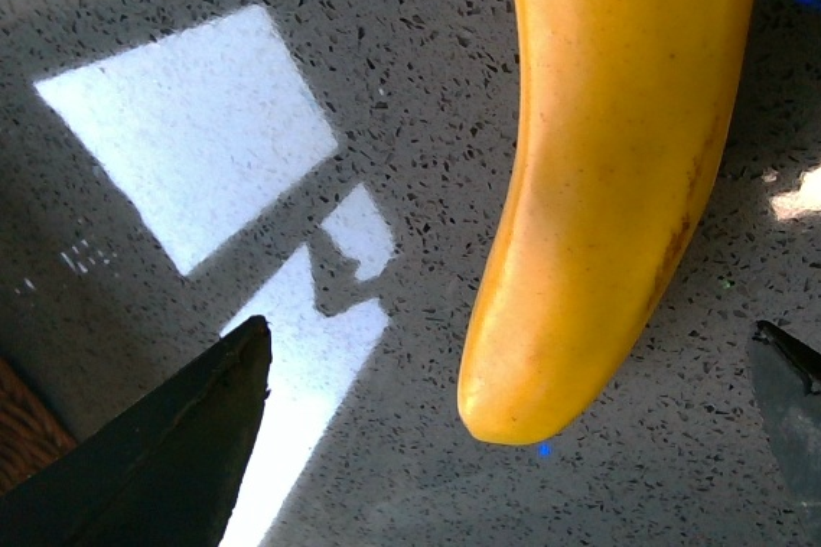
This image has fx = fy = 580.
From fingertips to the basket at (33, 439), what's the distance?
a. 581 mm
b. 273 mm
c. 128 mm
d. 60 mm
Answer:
b.
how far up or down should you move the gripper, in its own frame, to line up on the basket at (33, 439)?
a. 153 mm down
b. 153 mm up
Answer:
a.
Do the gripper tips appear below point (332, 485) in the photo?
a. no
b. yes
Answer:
a.
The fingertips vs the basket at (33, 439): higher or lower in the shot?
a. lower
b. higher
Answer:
b.
